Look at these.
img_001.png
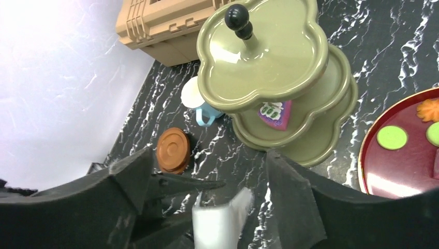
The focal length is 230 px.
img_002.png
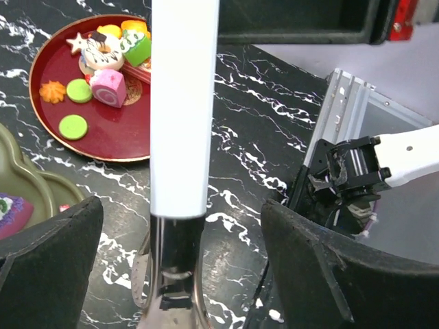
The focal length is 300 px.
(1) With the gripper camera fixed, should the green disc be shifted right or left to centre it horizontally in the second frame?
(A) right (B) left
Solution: A
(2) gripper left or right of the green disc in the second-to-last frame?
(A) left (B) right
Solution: A
